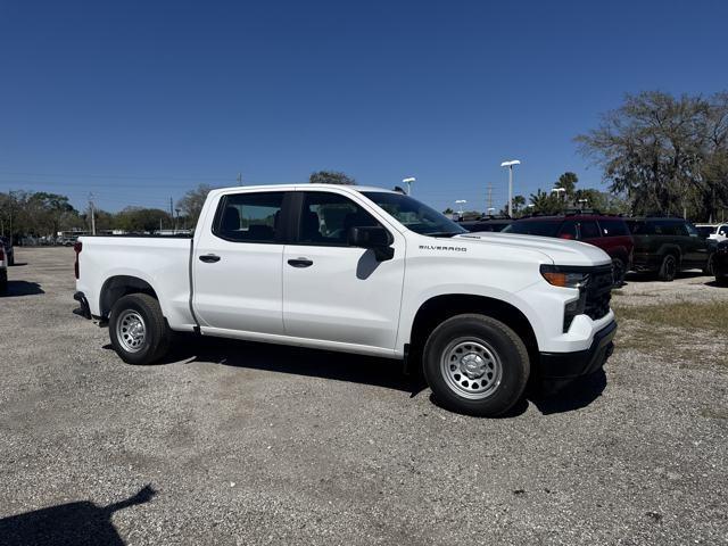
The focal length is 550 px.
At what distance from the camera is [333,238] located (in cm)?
507

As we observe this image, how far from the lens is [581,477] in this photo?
11.6 feet

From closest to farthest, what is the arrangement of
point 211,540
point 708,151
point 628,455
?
1. point 211,540
2. point 628,455
3. point 708,151

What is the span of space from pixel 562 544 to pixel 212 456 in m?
2.34

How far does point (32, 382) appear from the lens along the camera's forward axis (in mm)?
5621

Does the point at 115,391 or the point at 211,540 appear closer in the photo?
the point at 211,540

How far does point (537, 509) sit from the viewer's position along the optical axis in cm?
317

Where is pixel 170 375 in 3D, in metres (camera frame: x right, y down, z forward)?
(-2.06, 1.10, 5.84)

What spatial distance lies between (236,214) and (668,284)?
1208 cm

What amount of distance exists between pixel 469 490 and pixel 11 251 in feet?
84.7

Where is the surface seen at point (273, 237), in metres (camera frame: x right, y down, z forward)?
(-0.88, -0.35, 5.35)

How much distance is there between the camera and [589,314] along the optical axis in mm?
4449

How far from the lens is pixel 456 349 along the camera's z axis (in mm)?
4496

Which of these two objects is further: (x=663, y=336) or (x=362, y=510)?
(x=663, y=336)

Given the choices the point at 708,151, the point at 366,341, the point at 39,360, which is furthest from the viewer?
the point at 708,151

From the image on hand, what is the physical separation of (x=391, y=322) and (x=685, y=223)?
13282mm

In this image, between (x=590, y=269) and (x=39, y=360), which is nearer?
(x=590, y=269)

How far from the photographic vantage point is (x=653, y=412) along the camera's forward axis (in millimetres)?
4633

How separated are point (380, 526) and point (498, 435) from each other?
1.50 m

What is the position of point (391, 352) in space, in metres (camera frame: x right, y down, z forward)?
(0.24, 0.69, 4.78)

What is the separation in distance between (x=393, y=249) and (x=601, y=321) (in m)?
1.83

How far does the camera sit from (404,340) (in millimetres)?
4688

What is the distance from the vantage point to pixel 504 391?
432 cm
